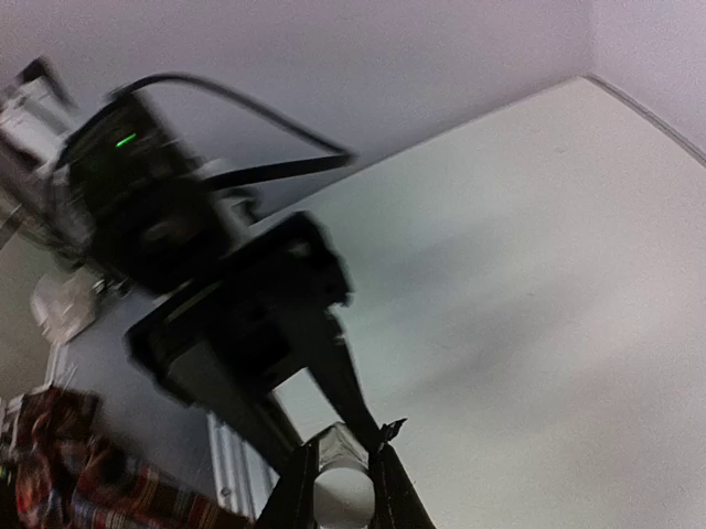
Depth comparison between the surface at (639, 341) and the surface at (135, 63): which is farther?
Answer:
the surface at (135, 63)
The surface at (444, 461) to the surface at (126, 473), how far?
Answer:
approximately 0.420 m
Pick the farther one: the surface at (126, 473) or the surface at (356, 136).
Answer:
the surface at (356, 136)
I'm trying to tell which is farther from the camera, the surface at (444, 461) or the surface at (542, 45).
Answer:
the surface at (542, 45)
